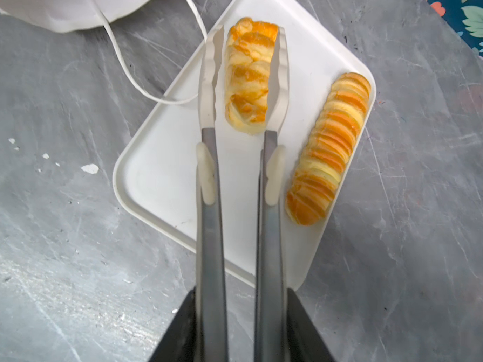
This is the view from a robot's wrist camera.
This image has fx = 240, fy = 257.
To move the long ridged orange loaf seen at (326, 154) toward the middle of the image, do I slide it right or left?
left
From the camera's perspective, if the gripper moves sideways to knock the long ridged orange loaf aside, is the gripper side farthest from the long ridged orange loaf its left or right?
left
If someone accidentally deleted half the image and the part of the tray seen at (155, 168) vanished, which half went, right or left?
left
